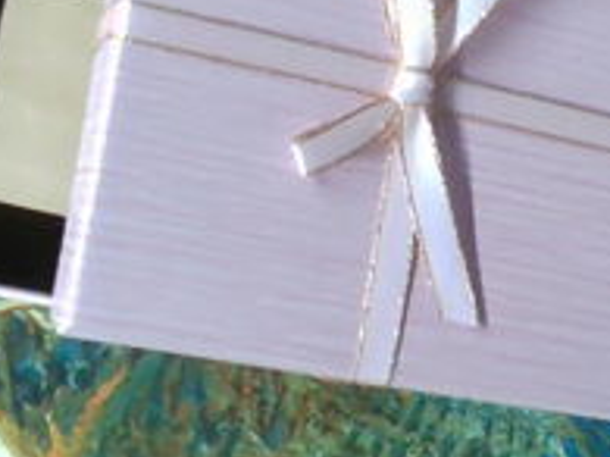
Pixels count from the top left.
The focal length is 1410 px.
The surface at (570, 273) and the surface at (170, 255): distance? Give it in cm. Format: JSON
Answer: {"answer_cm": 10.1}
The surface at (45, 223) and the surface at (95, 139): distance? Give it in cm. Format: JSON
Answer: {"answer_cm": 5.2}
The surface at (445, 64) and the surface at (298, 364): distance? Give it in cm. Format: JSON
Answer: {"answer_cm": 8.3}
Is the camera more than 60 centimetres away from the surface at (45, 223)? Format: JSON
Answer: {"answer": false}
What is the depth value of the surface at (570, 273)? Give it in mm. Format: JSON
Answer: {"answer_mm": 359}
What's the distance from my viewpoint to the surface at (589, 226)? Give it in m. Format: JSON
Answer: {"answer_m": 0.359}
